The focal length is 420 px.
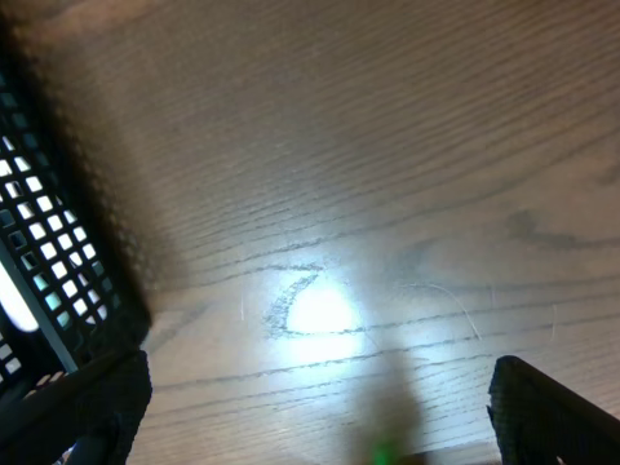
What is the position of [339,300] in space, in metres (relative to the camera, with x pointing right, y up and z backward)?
(0.020, -0.045, -0.281)

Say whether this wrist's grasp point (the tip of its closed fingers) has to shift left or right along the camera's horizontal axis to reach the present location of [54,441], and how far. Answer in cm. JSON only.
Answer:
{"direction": "left", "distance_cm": 4.0}

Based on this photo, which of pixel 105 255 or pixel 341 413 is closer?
pixel 105 255

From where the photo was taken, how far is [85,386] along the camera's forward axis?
75 millimetres

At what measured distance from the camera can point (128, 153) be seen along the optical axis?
0.267 m

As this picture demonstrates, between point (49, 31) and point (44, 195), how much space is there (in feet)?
0.322

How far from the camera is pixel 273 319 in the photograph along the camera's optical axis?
0.961 ft

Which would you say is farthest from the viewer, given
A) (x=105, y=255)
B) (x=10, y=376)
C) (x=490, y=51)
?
(x=10, y=376)

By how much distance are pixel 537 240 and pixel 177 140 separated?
0.228 m

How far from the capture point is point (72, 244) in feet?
0.827

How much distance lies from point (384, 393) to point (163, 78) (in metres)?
0.256

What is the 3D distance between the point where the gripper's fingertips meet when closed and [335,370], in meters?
0.216

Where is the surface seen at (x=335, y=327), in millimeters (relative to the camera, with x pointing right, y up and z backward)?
(17, -65, -288)

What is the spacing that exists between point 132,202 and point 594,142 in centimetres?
28.1

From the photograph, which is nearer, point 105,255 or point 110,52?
point 110,52

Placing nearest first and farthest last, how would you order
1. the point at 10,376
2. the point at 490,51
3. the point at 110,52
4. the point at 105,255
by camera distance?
the point at 490,51 → the point at 110,52 → the point at 105,255 → the point at 10,376

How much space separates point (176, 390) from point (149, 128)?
0.199m

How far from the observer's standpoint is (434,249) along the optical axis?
260mm

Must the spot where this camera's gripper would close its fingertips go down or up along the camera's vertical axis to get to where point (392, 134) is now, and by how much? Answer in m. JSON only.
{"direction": "up", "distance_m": 0.091}

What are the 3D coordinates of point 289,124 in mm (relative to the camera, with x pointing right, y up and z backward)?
(-12, 64, -247)

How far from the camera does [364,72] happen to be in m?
0.232

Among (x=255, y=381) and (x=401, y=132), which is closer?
(x=401, y=132)

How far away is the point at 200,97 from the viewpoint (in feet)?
0.817

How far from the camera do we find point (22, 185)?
0.229 meters

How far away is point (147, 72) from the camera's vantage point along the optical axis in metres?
0.248

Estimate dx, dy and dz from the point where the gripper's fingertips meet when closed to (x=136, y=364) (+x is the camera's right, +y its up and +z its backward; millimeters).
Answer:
(-40, 5, 2)

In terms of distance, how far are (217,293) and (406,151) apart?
0.517ft
